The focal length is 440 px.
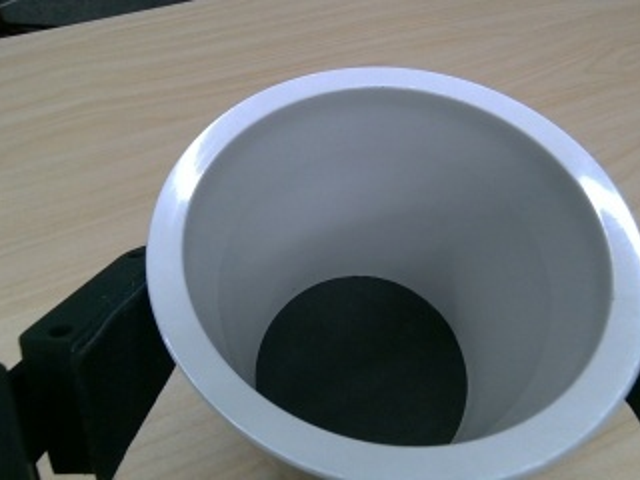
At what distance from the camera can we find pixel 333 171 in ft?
0.320

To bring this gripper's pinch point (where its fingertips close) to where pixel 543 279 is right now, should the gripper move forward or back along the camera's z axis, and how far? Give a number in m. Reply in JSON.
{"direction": "back", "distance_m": 0.030}

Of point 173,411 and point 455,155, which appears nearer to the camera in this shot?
point 455,155

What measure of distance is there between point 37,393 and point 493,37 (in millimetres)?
306

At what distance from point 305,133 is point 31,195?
17.6 cm

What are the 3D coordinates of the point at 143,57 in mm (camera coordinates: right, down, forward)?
(-107, -111, 269)

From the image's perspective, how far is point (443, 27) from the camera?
28.4 centimetres

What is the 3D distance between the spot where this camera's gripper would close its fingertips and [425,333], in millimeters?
22

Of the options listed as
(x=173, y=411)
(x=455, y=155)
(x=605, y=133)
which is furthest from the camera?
(x=605, y=133)

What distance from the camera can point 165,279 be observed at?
69mm

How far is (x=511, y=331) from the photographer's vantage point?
0.295 ft

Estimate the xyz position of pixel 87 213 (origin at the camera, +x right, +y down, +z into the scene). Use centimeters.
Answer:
(-10.5, -1.2, 20.1)

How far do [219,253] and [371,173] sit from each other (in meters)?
0.038

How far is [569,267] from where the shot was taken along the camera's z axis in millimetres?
76

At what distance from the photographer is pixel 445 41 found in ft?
0.903

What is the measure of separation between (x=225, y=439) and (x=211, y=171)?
0.103 metres

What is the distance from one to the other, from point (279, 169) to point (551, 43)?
266 millimetres

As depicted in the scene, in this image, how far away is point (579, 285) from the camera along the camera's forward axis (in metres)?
0.073

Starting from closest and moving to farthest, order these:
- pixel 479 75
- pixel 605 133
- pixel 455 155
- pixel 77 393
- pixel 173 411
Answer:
pixel 77 393, pixel 455 155, pixel 173 411, pixel 605 133, pixel 479 75

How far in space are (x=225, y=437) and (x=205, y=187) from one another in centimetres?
10.0

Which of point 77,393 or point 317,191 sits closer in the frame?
point 77,393

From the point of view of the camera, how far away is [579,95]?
244mm

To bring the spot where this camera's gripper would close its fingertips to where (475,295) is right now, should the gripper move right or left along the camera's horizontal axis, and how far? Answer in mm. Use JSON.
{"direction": "right", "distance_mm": 21}

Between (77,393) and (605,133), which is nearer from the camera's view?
(77,393)

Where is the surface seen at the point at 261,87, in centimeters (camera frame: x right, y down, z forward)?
(-3.3, -8.8, 25.1)

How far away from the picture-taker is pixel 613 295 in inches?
2.51

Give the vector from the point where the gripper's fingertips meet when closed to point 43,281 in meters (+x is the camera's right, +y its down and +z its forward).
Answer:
(-0.128, 0.009, 0.069)
